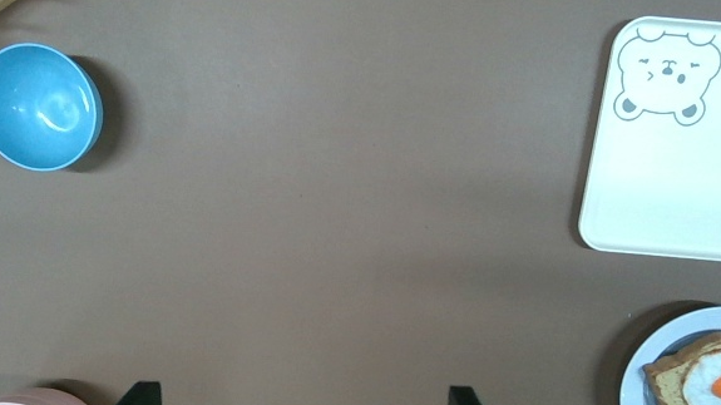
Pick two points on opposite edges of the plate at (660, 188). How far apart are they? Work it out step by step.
Physical size ≈ 27.0 cm
Edges: (655, 255), (674, 19)
Size in the image = √((674 − 655)² + (255 − 19)²) = 237 px
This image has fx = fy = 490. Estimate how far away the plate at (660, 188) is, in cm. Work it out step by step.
Distance = focal length × physical size ÷ size in the image = 490 × 27.0 ÷ 237 = 55.8 cm
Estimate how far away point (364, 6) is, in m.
0.544
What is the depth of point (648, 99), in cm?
55.3
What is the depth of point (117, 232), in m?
0.604
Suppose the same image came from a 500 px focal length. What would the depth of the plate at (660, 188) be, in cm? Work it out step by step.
Distance = focal length × physical size ÷ size in the image = 500 × 27.0 ÷ 237 = 57.0 cm
